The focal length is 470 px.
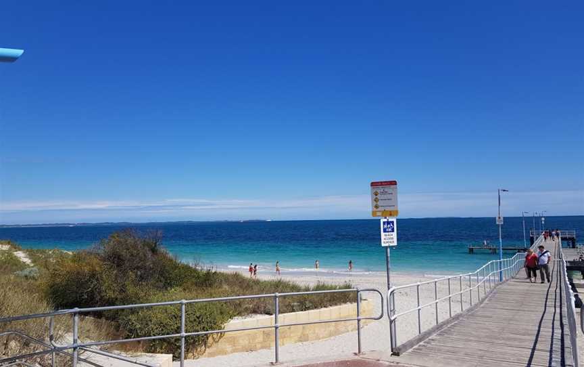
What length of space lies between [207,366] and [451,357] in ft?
16.4

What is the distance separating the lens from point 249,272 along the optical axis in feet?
140

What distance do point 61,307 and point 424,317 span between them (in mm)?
12627

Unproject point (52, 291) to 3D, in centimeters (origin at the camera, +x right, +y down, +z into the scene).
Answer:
(-617, 277, 1211)

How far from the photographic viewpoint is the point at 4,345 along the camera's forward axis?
6938 mm

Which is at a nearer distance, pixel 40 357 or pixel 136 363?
pixel 136 363

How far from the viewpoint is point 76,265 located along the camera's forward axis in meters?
12.3

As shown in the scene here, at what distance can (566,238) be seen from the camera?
2351 inches

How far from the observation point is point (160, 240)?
15.6 metres

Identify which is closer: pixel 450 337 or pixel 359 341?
pixel 359 341

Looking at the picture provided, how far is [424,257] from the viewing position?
57.1 m

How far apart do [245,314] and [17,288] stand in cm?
557

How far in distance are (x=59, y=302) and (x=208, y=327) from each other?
4242mm

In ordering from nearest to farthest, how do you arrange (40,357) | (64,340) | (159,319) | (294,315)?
1. (40,357)
2. (64,340)
3. (159,319)
4. (294,315)

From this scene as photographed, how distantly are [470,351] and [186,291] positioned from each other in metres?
8.10

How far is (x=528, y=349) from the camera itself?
791 centimetres

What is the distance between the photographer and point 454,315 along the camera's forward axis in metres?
11.1

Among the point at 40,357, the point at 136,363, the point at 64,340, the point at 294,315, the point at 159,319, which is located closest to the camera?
the point at 136,363

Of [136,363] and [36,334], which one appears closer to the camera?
[136,363]

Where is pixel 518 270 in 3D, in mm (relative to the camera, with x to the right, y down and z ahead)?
(12012, 4614, 25000)

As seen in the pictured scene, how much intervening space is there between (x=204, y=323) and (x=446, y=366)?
5917 millimetres

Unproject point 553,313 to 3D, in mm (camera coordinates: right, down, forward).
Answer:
(6710, 3342, 12086)

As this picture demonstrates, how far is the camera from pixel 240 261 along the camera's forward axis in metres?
57.4
